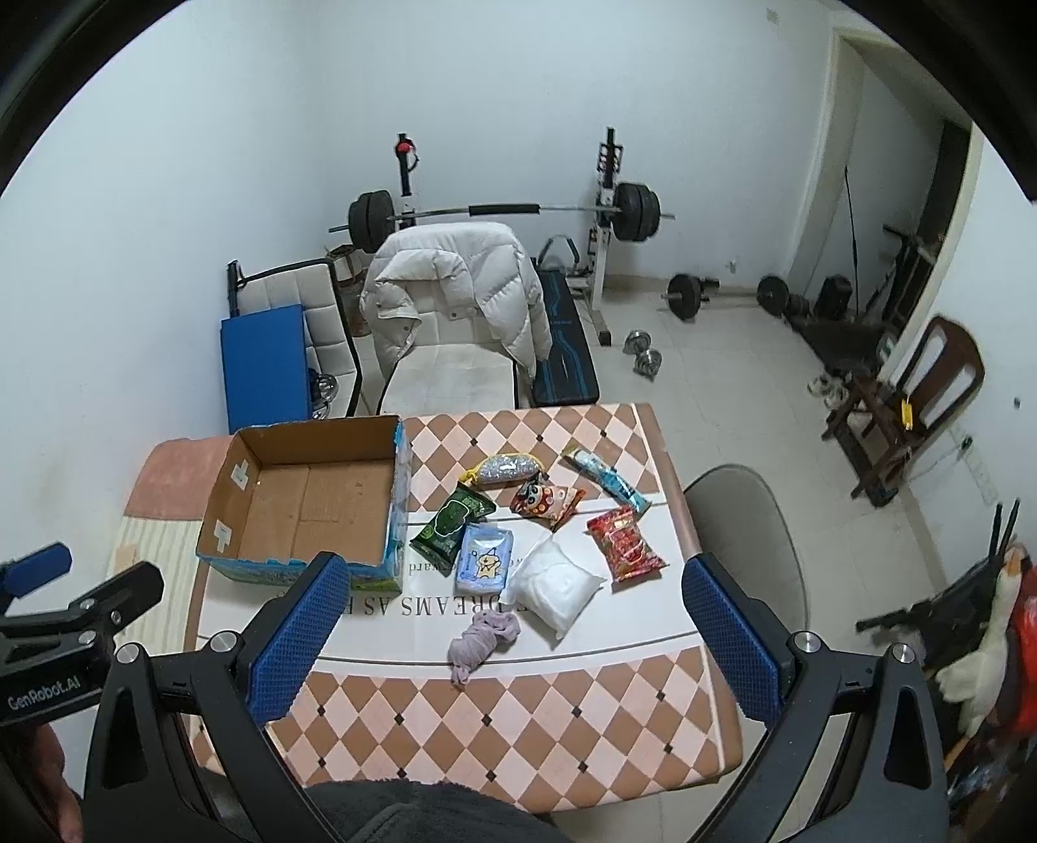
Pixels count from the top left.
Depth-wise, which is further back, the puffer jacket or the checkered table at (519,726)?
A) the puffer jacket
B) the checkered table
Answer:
A
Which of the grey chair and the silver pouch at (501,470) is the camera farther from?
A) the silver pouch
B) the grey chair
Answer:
A
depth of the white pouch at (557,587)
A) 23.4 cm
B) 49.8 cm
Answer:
B
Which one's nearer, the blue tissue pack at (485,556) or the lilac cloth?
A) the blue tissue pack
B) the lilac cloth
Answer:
B
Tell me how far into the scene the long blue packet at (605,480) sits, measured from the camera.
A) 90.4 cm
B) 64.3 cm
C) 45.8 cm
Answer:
B
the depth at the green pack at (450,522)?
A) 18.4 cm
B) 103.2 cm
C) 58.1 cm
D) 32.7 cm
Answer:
C
